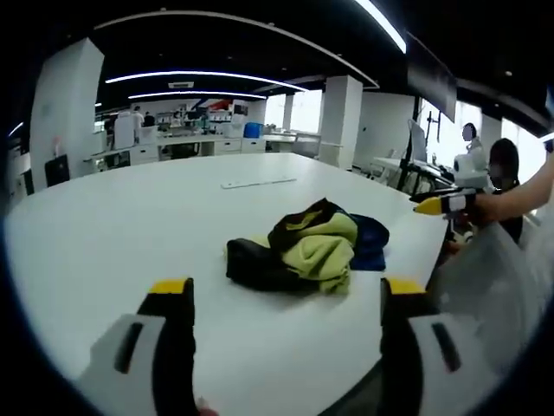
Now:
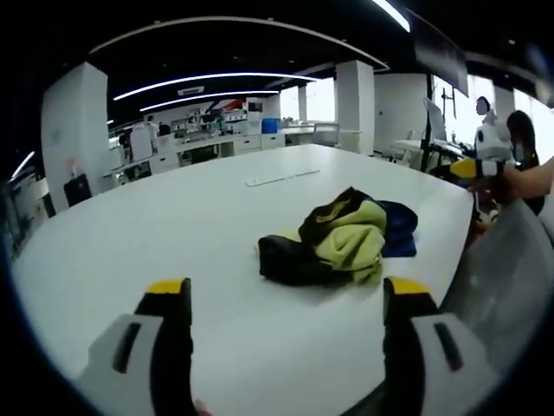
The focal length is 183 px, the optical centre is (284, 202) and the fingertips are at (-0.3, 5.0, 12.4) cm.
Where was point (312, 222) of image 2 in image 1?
[281, 229]
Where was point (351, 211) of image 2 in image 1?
[322, 222]
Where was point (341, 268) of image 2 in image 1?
[308, 276]
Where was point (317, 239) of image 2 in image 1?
[285, 246]
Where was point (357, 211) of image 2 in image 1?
[328, 223]
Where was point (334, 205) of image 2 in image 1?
[305, 215]
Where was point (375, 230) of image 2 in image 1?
[344, 242]
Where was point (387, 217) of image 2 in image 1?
[358, 230]
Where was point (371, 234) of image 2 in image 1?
[341, 246]
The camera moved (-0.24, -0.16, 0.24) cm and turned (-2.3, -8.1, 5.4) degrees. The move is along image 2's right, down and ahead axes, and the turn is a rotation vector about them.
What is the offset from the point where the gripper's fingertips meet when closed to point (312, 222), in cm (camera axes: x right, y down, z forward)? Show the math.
In image 1: (281, 229)
Lens distortion: small
With the camera's turn undone = (281, 229) rotated by (2.3, 8.1, -5.4) degrees = (309, 221)
Shift in x = 309 - 312 = -3 px, too small to triangulate
Depth by eye ≈ 26.6 cm
Right of the camera = (x - centre x) · depth / focal length = (312 - 284) · 26.6 / 183 = 4.1 cm
Down from the camera = (y - centre y) · depth / focal length = (222 - 202) · 26.6 / 183 = 2.9 cm
Offset = (right, down, depth) - fingertips = (4.1, 2.9, 26.6) - (-0.3, 5.0, 12.4) = (4.4, -2.1, 14.2) cm
Between the fingers? no
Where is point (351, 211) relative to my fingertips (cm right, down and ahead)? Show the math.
In image 1: (322, 222)
Lens distortion: small
With the camera's turn undone = (322, 222) rotated by (2.3, 8.1, -5.4) degrees = (351, 210)
Shift in y = 210 - 211 = -1 px, too small to triangulate
Depth by eye ≈ 31.2 cm
Right of the camera ≈ 12.0 cm
Down from the camera ≈ 1.6 cm
Offset = (right, down, depth) - fingertips = (12.0, 1.6, 31.2) - (-0.3, 5.0, 12.4) = (12.3, -3.4, 18.8) cm
Between the fingers? no
